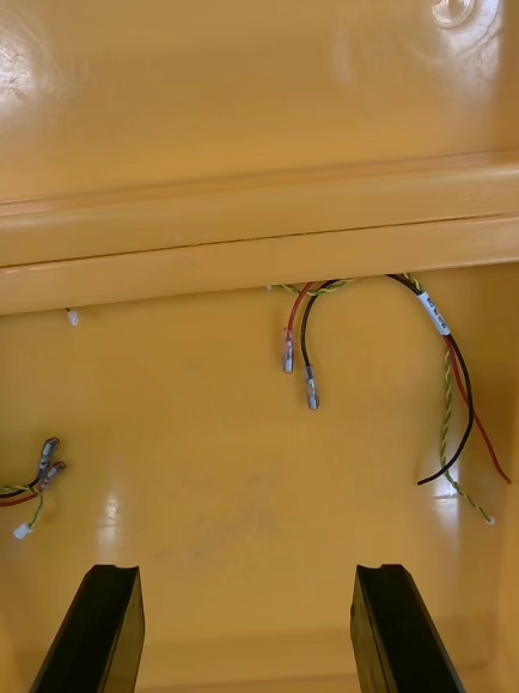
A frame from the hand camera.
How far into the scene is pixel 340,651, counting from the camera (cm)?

approximately 29.3 cm

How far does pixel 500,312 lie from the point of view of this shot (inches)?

approximately 8.9 in

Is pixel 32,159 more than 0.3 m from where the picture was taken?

no

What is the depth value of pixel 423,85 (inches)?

approximately 7.6 in

